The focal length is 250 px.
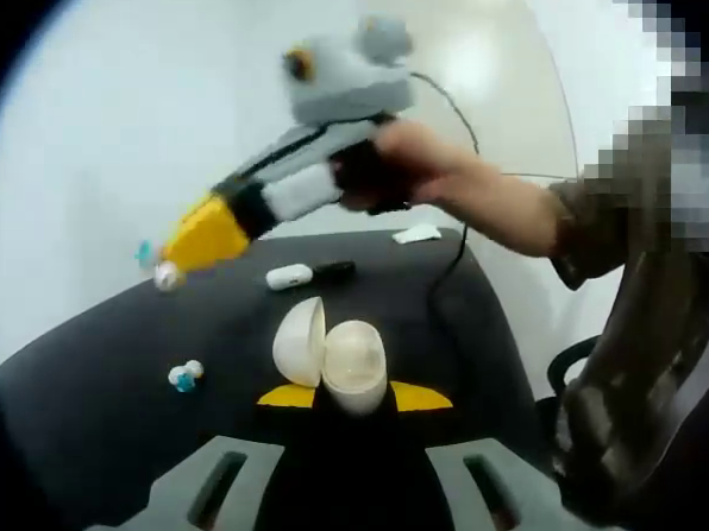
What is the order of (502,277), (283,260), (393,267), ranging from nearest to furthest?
(393,267) < (283,260) < (502,277)

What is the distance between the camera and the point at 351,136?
0.377 feet

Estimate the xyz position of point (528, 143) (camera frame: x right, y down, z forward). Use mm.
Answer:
(466, -327, 494)

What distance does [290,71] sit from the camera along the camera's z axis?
10.6 centimetres

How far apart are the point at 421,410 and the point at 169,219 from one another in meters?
0.697

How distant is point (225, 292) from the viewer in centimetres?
31.6

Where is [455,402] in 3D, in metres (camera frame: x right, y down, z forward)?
(0.052, 0.071, 0.109)

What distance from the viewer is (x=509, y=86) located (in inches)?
17.70

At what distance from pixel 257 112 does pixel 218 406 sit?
2.752 feet

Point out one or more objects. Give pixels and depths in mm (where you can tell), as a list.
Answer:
- open charging case (331, 362): 99 mm
- table (99, 378)

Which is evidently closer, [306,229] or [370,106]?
[370,106]

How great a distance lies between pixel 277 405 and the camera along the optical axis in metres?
0.078

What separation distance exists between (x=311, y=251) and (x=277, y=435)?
45.5cm

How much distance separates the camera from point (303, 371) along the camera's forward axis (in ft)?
0.286

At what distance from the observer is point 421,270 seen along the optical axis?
0.316 metres

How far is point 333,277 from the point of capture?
319mm

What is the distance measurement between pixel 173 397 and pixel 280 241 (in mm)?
610

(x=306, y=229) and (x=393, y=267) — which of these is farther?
(x=306, y=229)
